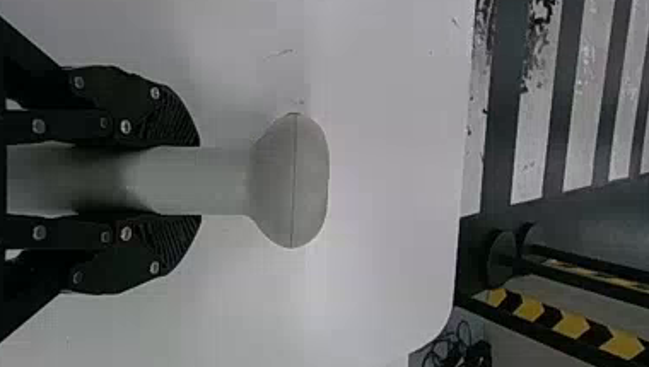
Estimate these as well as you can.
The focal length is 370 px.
If I drew a straight line from the spot at <622, 294> to the spot at <506, 140>, how long would it be?
[a] 1.7 feet
[b] 2.8 feet
Answer: [b] 2.8 feet
For this image, determine the depth of the spot at <506, 140>.
[a] 10.5 feet
[b] 6.5 feet
Answer: [b] 6.5 feet
What's the length of the vector from the spot at <24, 357> to the spot at <542, 210>?
[a] 0.9 feet
[b] 8.8 feet
[c] 4.2 feet
[d] 2.0 feet
Answer: [b] 8.8 feet
For the spot at <622, 294> and the spot at <24, 357>, which is farther from the camera?
[a] the spot at <24, 357>
[b] the spot at <622, 294>
Answer: [b] the spot at <622, 294>
Estimate the camera's range to the spot at <516, 200>.
[a] 13.6 feet
[b] 51.2 feet
[c] 26.4 feet
[d] 7.0 feet
Answer: [d] 7.0 feet
Say how far the spot at <453, 335> is from the spot at <516, 200>.
[a] 4.0 feet
[b] 2.8 feet
Answer: [b] 2.8 feet
How far into the scene is the spot at <453, 335>, counting from the camera?
[a] 3.2 feet
[b] 6.2 feet
Answer: [b] 6.2 feet
